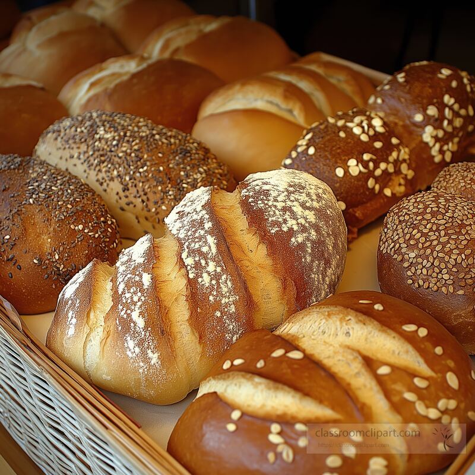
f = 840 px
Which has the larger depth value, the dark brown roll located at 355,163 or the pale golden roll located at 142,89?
the pale golden roll
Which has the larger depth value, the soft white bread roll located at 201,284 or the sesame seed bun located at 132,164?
the sesame seed bun
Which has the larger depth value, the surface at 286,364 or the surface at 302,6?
the surface at 302,6
